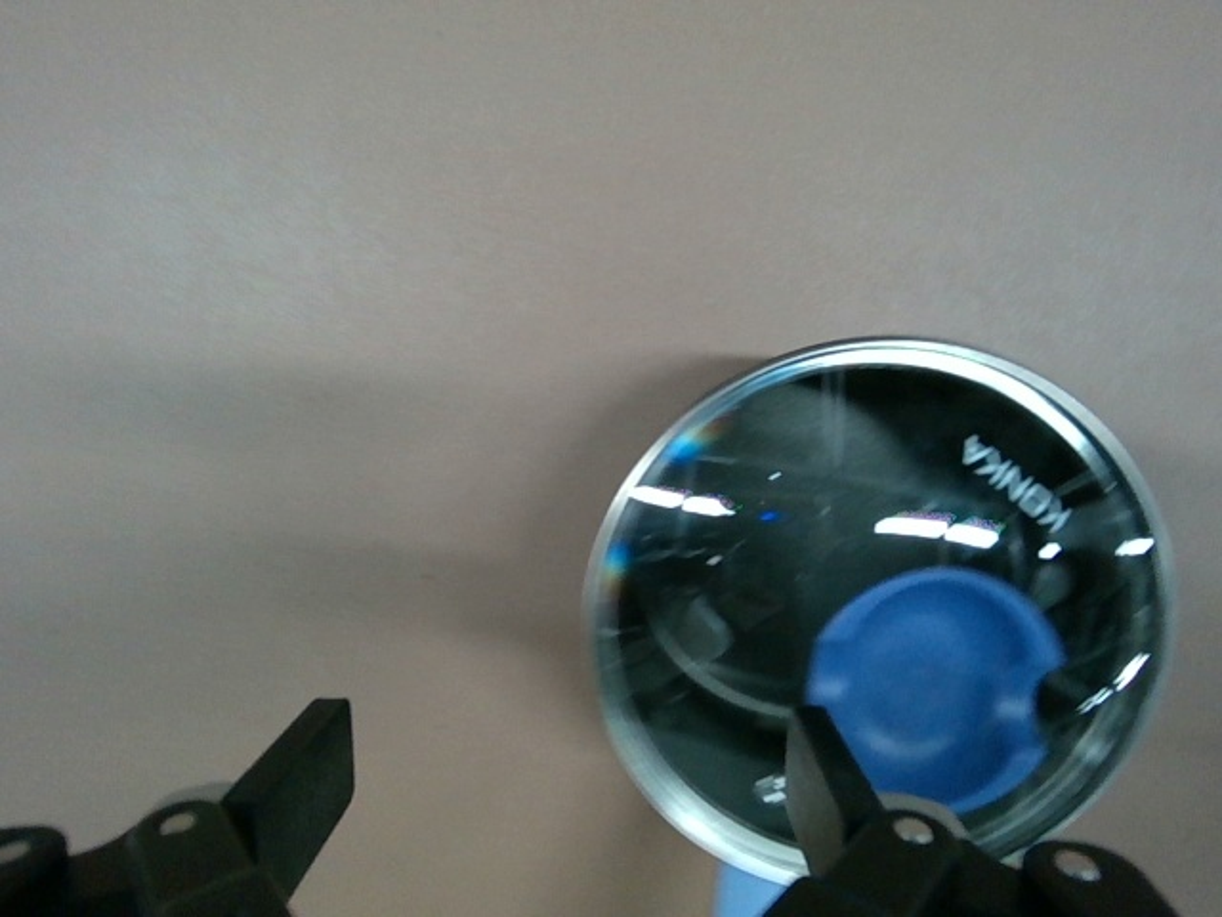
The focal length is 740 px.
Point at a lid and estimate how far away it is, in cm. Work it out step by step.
Location: (839, 516)
Opposite edges: (597, 673), (1166, 546)
Size in pixels = √((1166 - 597)² + (673 - 546)²) = 583 px
Real size ≈ 17.0 cm
Depth = focal length · real size / size in pixels = 740 · 17.0 / 583 = 21.6 cm
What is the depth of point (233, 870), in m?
0.09
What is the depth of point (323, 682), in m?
0.33
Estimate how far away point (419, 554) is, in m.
0.32
